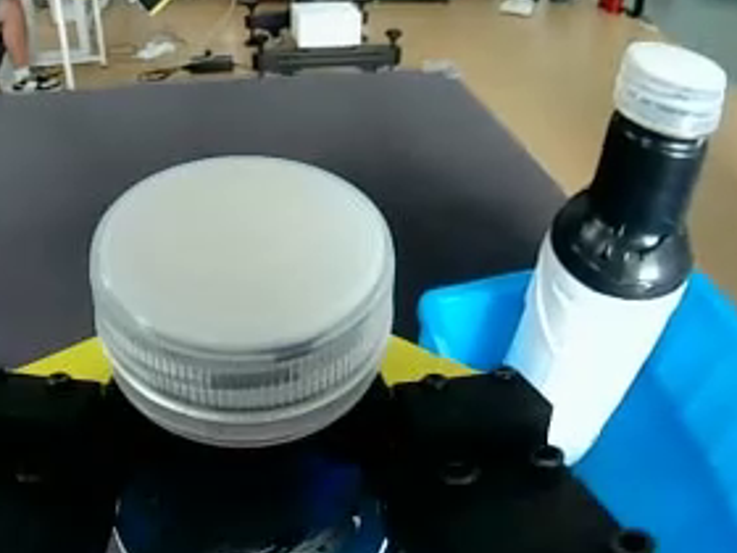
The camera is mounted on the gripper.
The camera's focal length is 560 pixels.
Tell me how far into the scene the cap at (243,290) sits, measured from the camera.
~6.6 cm

I want to know how far pixel (396,51) is from the camera.
~238.0 cm

Any idea how far pixel (519,235) is from the cap at (243,290)?
~38.1 cm

